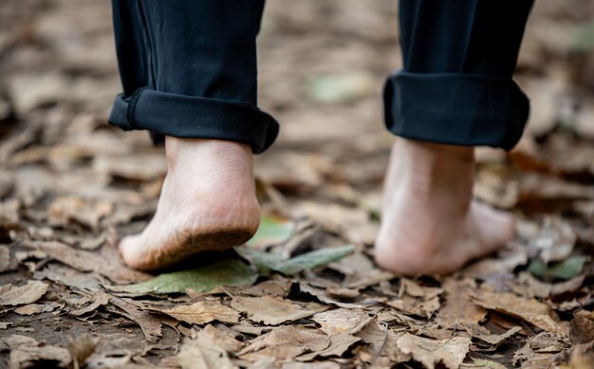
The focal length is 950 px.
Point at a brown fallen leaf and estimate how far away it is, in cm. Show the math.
Pixel: (89, 262)
Opposite edges: (28, 243), (149, 278)
Apparent size = √((149 − 28)² + (278 − 243)²) = 126 px
Physical size ≈ 11.3 cm
Depth = focal length × physical size / apparent size = 950 × 11.3 / 126 = 85.2 cm
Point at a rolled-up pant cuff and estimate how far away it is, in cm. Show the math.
Pixel: (194, 119)
Opposite edges: (113, 107), (278, 128)
Apparent size = √((278 − 113)² + (128 − 107)²) = 166 px
Physical size ≈ 13.3 cm
Depth = focal length × physical size / apparent size = 950 × 13.3 / 166 = 76.1 cm
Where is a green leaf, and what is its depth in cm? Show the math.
Pixel: (197, 279)
Opposite edges: (118, 289), (253, 271)
Apparent size = √((253 − 118)² + (289 − 271)²) = 136 px
Physical size ≈ 11.8 cm
Depth = focal length × physical size / apparent size = 950 × 11.8 / 136 = 82.4 cm
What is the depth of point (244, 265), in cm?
84.9
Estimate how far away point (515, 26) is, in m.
0.796
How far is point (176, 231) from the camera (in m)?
0.778
